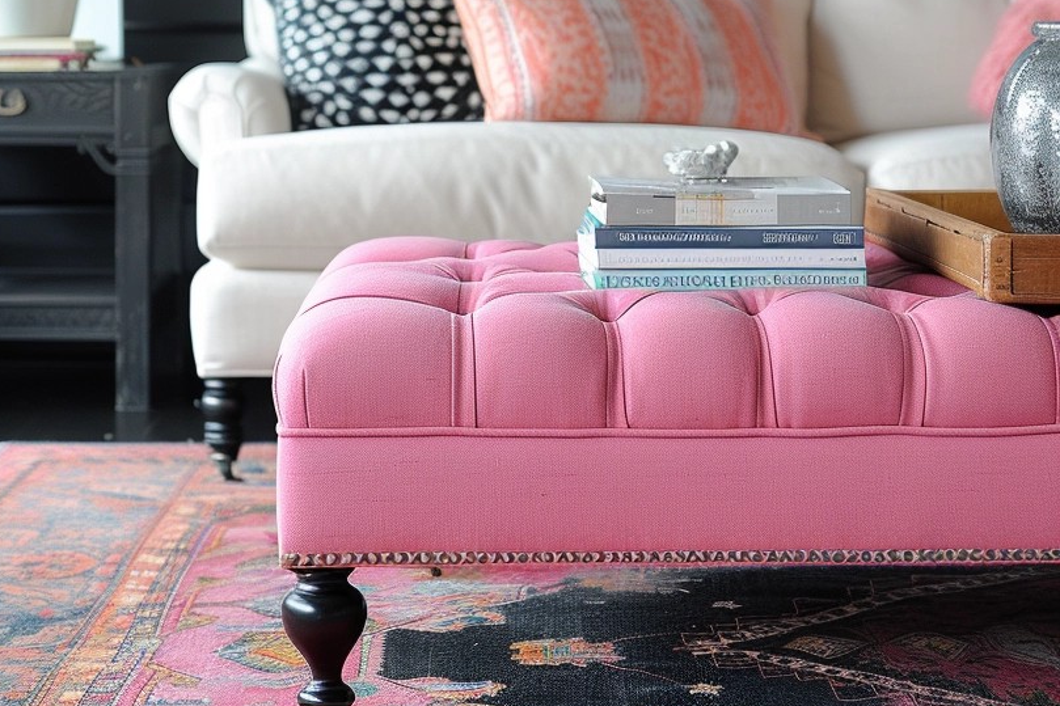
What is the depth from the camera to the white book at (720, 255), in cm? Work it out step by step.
Edge pixels: (578, 250), (866, 250)
Physical size across the line of sight ≈ 30.8 cm
Apparent size = 866 − 578 = 288 px
Focal length ≈ 1660 px
Distance = focal length × physical size ÷ apparent size = 1660 × 30.8 ÷ 288 = 177.5 cm
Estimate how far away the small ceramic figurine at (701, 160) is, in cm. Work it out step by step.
Edge pixels: (666, 168), (738, 152)
Physical size across the line of sight ≈ 8.4 cm
Apparent size = √((738 − 666)² + (168 − 152)²) = 74 px
Distance = focal length × physical size ÷ apparent size = 1660 × 8.4 ÷ 74 = 188.4 cm
